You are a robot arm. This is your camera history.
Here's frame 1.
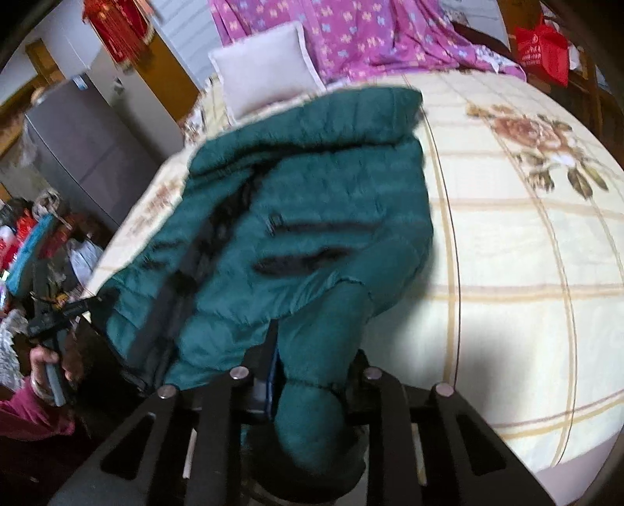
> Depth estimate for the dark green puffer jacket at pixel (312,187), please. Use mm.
253mm
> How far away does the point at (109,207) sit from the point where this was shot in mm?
1129mm
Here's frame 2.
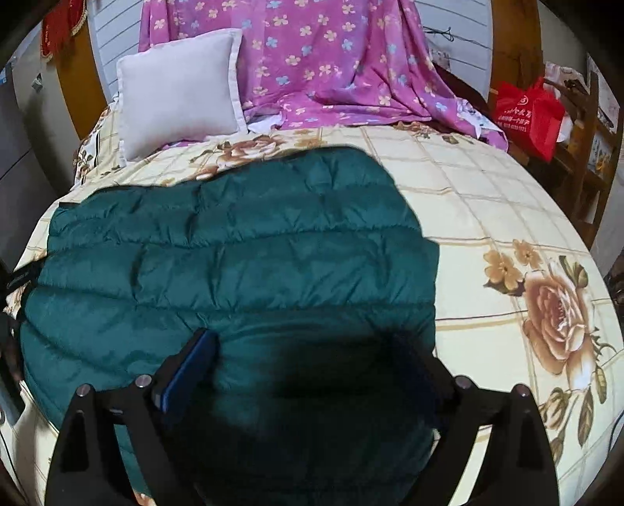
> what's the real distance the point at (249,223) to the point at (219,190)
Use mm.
62mm
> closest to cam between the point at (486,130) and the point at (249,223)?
the point at (249,223)
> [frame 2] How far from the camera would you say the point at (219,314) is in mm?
113mm
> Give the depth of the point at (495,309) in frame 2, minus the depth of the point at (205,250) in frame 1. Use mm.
-107mm
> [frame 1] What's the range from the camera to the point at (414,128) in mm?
295mm
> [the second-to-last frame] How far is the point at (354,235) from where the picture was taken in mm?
190mm
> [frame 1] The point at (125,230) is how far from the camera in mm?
671mm
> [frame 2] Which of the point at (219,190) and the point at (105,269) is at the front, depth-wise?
the point at (105,269)
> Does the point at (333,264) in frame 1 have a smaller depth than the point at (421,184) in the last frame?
yes
